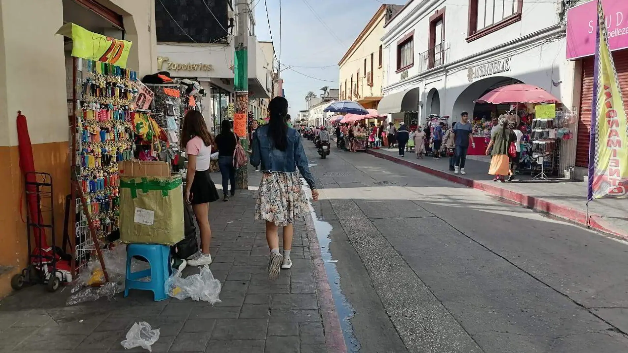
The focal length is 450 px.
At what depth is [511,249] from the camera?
6062mm

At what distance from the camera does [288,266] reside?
5.01 metres

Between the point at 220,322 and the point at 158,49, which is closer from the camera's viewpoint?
the point at 220,322

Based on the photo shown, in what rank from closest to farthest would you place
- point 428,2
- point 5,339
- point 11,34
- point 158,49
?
point 5,339 → point 11,34 → point 158,49 → point 428,2

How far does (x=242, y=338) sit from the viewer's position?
3355 millimetres

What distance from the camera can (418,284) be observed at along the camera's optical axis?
4824 mm

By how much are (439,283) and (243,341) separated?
2433 mm

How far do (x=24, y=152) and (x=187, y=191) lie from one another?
164cm

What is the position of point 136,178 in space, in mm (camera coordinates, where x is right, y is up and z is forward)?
(-1641, -20, 4117)

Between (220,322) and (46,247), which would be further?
(46,247)

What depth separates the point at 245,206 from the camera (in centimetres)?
884

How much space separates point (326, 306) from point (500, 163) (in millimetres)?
9244

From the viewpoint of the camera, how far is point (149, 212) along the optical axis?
4.11 m

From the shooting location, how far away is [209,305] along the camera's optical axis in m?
3.96

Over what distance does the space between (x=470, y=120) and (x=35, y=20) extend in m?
18.6

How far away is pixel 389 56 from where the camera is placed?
102 feet

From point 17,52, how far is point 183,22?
523 inches

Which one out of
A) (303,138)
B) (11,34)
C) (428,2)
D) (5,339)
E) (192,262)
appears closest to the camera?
(5,339)

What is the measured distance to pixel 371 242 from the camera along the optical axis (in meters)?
6.50

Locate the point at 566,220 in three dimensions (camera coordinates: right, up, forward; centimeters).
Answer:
(457, -80, 806)

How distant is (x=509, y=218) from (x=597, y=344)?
4.88 metres

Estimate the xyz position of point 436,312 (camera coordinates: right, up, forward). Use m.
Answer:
(1.14, -1.26, 4.13)
